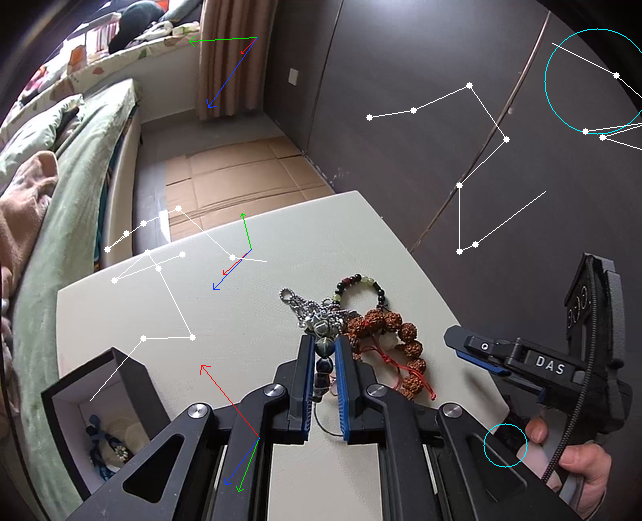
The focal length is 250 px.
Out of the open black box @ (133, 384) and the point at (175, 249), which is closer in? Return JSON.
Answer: {"value": "open black box @ (133, 384)"}
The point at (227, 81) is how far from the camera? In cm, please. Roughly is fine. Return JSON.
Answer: {"value_cm": 97}
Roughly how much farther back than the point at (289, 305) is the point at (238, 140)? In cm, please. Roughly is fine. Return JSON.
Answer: {"value_cm": 89}
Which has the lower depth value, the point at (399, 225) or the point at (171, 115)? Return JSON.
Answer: {"value": "point at (399, 225)"}
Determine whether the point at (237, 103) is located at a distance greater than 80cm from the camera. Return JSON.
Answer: {"value": true}
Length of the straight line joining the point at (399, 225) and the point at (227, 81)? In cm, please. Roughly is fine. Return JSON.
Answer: {"value_cm": 124}
